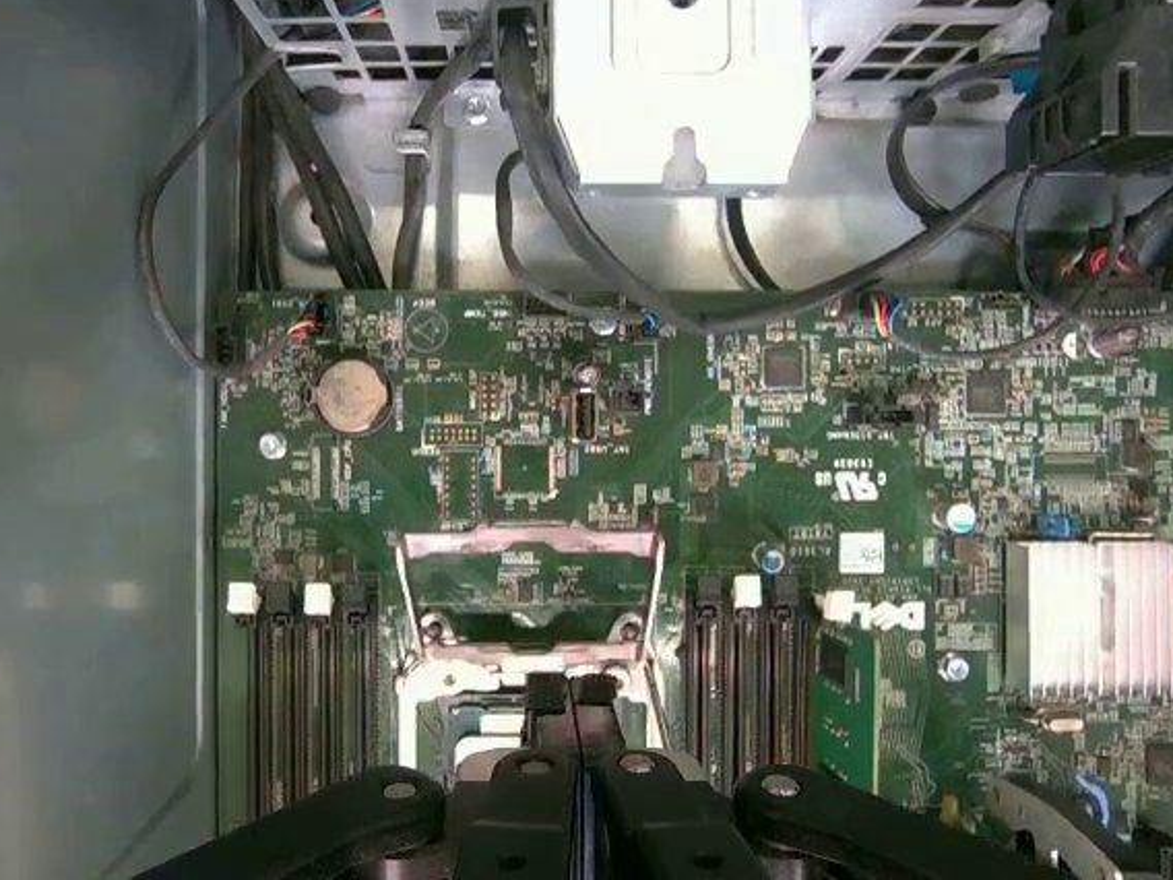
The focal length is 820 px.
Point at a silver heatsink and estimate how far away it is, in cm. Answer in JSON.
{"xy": [1095, 610], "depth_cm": 22.4}
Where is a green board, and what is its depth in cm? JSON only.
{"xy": [802, 441], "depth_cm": 23.3}
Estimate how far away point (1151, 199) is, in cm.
22.4
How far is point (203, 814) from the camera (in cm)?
22.8
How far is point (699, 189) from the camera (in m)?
0.156
